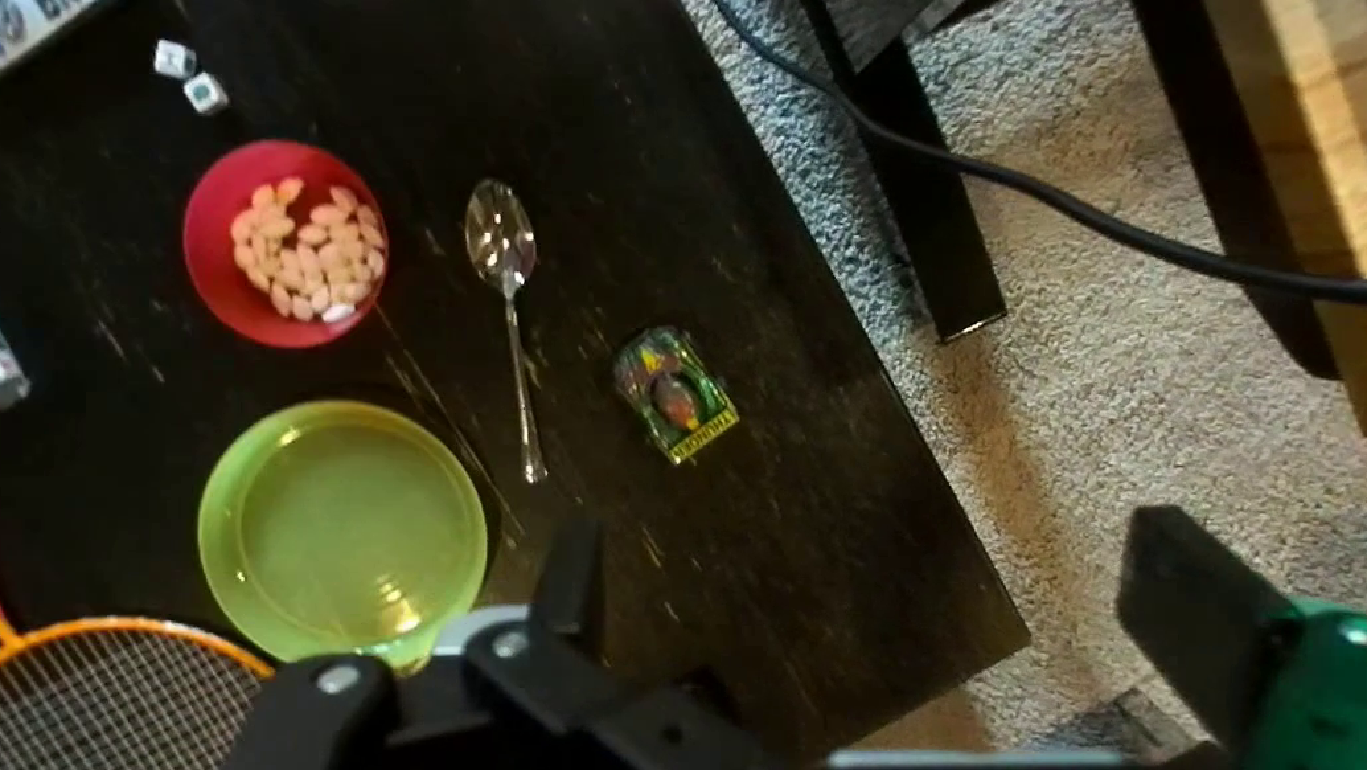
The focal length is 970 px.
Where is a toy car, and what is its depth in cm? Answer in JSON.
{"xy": [677, 394], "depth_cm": 59.3}
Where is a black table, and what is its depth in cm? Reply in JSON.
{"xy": [797, 531], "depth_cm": 65.8}
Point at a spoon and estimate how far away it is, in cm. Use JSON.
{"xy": [513, 332], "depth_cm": 63.3}
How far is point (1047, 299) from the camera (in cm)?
103.6
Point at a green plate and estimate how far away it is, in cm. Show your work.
Position in the image: (230, 531)
Endpoints: (197, 519), (486, 548)
Size in pixels = √((486 − 197)² + (548 − 519)²) = 290 px
True size ≈ 18.7 cm
Distance from the camera = focal length × true size ÷ size in pixels = 970 × 18.7 ÷ 290 = 62.5 cm
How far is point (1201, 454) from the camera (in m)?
1.063
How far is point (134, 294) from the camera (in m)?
0.627
